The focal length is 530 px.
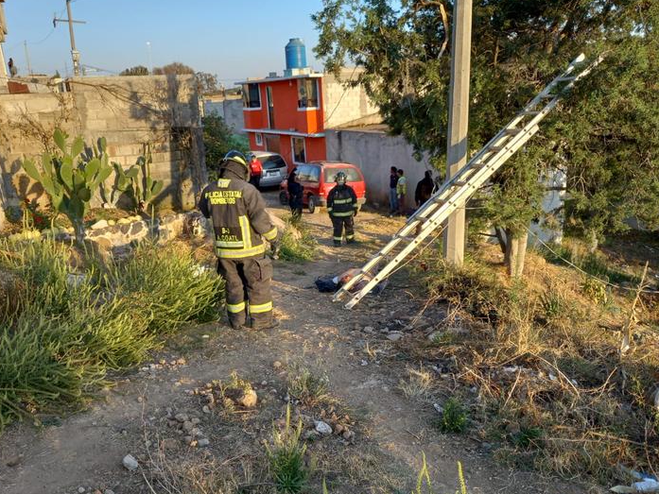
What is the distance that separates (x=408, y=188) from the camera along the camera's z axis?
1827cm

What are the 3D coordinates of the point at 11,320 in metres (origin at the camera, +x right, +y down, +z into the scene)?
(-2.71, 0.63, 4.46)

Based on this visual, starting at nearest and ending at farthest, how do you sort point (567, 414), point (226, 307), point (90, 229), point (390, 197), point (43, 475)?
point (43, 475)
point (567, 414)
point (226, 307)
point (90, 229)
point (390, 197)

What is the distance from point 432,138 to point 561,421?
6.66 meters

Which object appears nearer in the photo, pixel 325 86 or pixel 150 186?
pixel 150 186

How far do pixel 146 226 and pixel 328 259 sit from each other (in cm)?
340

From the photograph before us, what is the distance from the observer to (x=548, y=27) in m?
8.75

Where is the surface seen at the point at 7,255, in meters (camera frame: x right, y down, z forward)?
(-3.64, 0.10, 5.93)

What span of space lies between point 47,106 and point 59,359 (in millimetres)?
8990

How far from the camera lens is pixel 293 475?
3254 mm

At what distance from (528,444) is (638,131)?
6.31 meters

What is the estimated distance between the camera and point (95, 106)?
11.8 metres

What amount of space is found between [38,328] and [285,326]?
2673 millimetres

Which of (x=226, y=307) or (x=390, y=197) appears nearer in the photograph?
(x=226, y=307)

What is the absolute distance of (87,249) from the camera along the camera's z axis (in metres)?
7.94

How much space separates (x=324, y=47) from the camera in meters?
8.61

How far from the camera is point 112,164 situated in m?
11.7

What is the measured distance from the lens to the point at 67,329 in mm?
4338

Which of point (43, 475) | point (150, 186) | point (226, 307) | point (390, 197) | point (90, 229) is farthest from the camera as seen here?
point (390, 197)

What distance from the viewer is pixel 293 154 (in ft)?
86.5

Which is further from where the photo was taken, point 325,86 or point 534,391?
point 325,86

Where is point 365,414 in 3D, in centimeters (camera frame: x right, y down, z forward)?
(29, 135, 425)

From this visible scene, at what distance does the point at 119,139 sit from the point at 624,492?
11800 mm
